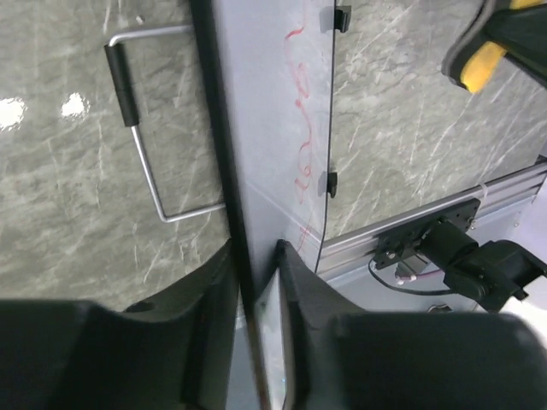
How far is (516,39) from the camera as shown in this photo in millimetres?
209

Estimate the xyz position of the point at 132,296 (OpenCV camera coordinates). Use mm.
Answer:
(-139, 89, 329)

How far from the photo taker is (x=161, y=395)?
6.8 cm

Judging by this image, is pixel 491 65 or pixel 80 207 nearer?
pixel 491 65

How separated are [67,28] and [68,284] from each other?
0.206 meters

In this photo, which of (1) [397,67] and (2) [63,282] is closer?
(2) [63,282]

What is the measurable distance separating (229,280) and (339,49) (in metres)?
0.239

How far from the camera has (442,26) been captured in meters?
0.316

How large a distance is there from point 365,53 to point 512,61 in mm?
113

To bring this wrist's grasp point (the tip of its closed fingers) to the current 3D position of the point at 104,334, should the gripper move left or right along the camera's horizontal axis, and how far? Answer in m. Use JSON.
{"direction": "left", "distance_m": 0.017}

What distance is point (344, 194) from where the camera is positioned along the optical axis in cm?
38.7

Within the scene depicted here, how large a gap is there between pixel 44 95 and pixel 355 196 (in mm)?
314

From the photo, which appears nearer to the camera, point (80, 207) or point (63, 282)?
point (80, 207)

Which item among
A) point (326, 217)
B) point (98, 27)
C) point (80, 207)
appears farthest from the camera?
point (326, 217)

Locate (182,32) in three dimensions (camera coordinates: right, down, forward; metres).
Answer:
(-0.060, -0.117, 0.223)

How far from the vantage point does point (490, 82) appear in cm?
39.3

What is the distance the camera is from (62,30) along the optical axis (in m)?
0.194

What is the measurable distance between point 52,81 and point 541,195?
77.5 cm

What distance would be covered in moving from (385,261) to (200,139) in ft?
1.139

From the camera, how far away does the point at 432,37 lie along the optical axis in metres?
0.318

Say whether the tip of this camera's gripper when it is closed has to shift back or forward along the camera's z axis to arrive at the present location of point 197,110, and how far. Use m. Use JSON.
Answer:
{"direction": "forward", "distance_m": 0.107}

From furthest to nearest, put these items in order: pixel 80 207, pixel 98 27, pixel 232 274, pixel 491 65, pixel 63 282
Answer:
pixel 63 282 → pixel 80 207 → pixel 491 65 → pixel 98 27 → pixel 232 274

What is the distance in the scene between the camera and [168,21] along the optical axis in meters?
0.216

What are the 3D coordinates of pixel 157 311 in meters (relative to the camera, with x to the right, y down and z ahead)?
(-0.025, 0.023, 0.073)

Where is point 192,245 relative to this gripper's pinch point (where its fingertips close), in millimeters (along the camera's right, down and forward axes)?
(-72, 20, 178)

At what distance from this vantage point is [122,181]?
261mm

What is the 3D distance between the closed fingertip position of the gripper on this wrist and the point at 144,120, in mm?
151
